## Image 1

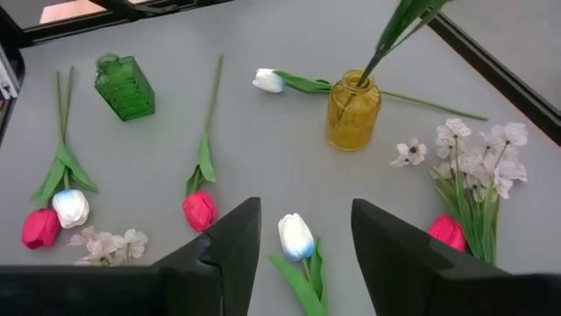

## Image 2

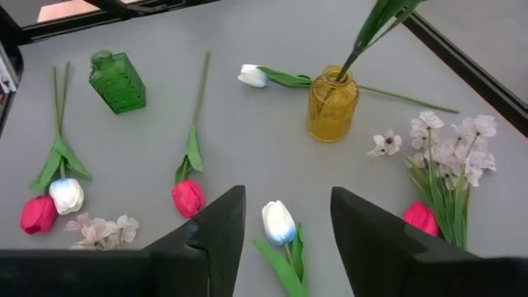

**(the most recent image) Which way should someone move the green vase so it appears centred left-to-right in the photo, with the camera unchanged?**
right

